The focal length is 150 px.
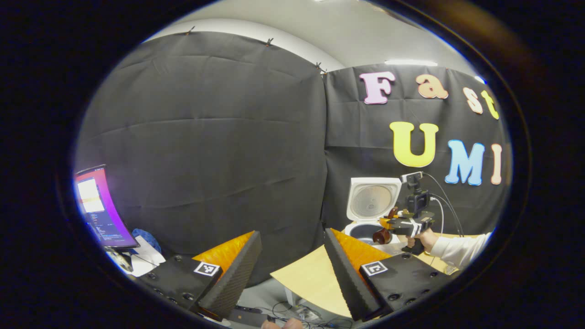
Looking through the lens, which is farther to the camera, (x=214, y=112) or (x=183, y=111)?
(x=214, y=112)

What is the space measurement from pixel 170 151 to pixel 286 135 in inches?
28.01

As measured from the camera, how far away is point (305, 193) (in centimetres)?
111.0

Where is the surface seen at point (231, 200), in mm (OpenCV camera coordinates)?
(-336, 209, 731)

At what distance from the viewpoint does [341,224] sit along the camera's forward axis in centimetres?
122.8

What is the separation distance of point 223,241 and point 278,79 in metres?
1.247

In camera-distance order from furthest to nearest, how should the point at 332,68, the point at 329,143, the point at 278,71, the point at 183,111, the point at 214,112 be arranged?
1. the point at 332,68
2. the point at 329,143
3. the point at 278,71
4. the point at 214,112
5. the point at 183,111

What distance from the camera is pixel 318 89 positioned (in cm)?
114.4

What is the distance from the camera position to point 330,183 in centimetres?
126.4

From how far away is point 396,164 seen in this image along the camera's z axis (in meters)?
0.851

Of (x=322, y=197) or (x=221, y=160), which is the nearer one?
(x=221, y=160)

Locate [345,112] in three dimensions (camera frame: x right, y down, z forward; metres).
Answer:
(0.446, -0.535, 1.114)

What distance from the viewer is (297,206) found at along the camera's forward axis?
3.485ft

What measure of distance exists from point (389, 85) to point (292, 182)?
1171 mm

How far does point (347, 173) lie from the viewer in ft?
3.770

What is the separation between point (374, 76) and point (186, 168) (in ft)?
4.935

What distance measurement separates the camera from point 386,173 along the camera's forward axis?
91.7cm
